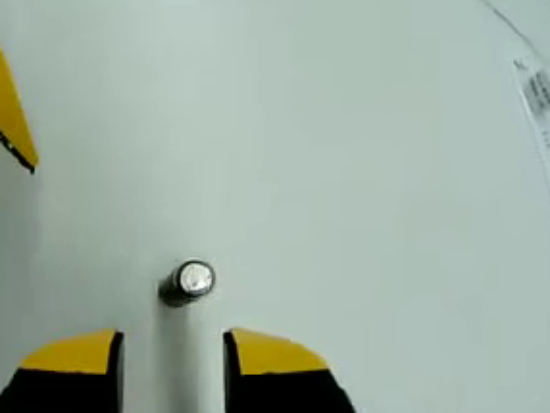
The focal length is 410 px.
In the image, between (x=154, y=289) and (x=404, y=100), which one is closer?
(x=154, y=289)

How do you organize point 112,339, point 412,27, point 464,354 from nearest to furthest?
point 112,339 → point 464,354 → point 412,27

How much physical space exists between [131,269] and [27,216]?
0.059 metres

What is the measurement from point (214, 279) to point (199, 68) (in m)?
0.142

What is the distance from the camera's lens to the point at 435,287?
0.246 metres

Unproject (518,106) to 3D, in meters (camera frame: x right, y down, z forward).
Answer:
(0.246, -0.083, 0.341)

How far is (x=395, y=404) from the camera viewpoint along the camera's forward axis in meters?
0.215

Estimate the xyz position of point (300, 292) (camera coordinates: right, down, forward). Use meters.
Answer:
(0.015, 0.046, 0.214)

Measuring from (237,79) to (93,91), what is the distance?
0.087m

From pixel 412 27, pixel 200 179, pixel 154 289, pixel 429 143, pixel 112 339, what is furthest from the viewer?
pixel 412 27

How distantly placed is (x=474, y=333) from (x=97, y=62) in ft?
0.988

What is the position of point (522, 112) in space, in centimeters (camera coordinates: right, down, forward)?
(25.0, -7.7, 34.1)

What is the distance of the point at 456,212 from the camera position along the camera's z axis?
0.882 ft

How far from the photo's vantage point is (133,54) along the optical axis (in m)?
0.218

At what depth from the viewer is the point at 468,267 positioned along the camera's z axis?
260mm

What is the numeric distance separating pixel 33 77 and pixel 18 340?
0.482 feet

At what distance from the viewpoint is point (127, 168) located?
7.83 inches

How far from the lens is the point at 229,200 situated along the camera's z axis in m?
0.214

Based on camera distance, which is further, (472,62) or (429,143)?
(472,62)

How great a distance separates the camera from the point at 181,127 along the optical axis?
0.216 meters

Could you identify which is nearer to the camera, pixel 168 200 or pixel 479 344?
pixel 168 200

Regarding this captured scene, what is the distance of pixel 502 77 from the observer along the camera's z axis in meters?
0.346

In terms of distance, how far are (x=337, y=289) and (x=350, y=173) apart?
0.070m
